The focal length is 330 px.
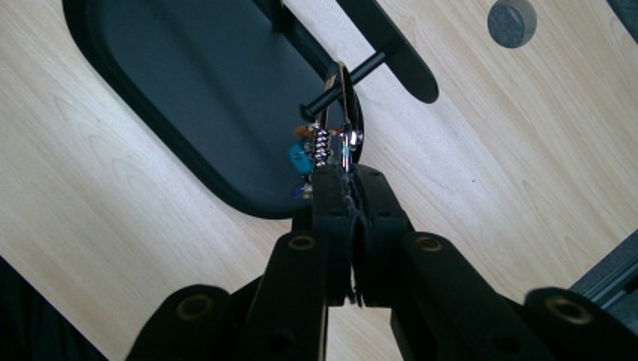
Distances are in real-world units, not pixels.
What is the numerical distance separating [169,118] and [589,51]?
0.418 meters

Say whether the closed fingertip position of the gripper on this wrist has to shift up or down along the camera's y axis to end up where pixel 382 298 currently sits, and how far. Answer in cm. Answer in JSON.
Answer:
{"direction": "down", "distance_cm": 2.4}

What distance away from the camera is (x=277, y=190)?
0.314 m

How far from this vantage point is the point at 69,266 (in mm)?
311

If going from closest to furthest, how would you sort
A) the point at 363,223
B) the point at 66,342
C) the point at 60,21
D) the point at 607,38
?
the point at 363,223
the point at 60,21
the point at 607,38
the point at 66,342

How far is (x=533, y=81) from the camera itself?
32.6 cm

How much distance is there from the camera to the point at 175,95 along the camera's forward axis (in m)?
0.303

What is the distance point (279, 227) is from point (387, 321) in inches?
5.79

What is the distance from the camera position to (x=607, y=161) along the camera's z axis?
0.337m

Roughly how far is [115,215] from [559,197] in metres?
0.444

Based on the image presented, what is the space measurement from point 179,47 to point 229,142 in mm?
97

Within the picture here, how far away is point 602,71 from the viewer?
12.96 inches

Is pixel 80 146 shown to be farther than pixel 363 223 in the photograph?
Yes

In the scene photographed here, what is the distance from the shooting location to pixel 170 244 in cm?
31.5

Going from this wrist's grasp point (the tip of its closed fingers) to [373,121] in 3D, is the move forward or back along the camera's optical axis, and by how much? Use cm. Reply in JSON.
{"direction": "forward", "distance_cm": 20.6}

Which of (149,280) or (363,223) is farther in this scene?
(149,280)

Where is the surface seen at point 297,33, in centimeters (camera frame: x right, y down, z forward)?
(-2.0, -13.6, 30.2)

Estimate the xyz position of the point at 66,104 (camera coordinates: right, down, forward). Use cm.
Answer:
(-23.2, -7.0, 30.0)

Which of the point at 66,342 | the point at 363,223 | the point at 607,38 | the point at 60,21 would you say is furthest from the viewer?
the point at 66,342

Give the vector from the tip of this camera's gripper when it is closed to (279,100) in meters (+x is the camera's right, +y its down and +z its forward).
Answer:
(-0.046, -0.082, 0.196)

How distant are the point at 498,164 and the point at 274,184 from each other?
22.6cm

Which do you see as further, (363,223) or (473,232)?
(473,232)

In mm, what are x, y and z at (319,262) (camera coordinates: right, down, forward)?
(0, 17, 67)

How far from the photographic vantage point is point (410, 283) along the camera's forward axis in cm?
6.7

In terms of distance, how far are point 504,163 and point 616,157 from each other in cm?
12.0

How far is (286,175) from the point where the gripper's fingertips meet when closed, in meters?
0.205

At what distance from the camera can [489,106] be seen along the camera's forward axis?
1.066 feet
